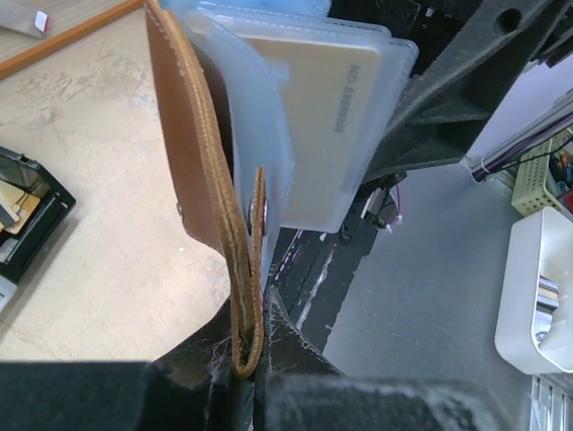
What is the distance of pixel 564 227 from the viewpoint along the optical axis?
81.0cm

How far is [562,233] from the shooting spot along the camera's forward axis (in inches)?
32.02

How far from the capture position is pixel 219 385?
0.06 m

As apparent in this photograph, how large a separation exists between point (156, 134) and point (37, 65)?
192 mm

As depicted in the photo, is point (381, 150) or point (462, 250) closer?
point (381, 150)

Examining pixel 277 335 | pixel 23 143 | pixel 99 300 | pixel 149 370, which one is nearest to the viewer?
pixel 149 370

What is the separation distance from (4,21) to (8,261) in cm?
37.8

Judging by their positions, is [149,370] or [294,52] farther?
[294,52]

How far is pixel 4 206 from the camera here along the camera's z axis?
451 mm

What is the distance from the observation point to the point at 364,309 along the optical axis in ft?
2.02

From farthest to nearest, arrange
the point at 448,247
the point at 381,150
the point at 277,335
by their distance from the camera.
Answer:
the point at 448,247 → the point at 381,150 → the point at 277,335

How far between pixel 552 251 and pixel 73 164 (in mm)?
908

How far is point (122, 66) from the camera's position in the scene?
2.078 feet

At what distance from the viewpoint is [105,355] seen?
1.463 ft

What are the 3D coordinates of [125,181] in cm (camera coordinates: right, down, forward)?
(-22.6, -4.7, 55.0)

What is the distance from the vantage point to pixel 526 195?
857 millimetres

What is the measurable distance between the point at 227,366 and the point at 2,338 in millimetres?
461

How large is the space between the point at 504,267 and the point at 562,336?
15.9 centimetres

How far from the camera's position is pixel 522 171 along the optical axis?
92.9 cm

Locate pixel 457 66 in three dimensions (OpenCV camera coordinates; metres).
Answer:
(0.061, -0.053, 0.142)

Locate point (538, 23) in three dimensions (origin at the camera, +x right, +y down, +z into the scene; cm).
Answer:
(9.4, -7.1, 14.9)

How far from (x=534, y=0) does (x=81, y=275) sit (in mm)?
498

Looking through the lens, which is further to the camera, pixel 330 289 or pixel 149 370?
pixel 330 289
